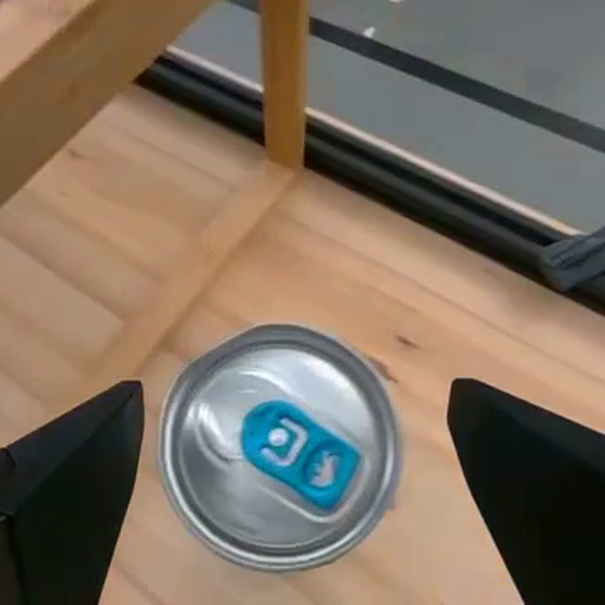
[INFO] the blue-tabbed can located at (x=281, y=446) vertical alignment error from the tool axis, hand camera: 6 centimeters down.
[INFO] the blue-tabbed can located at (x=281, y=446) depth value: 20 centimeters.
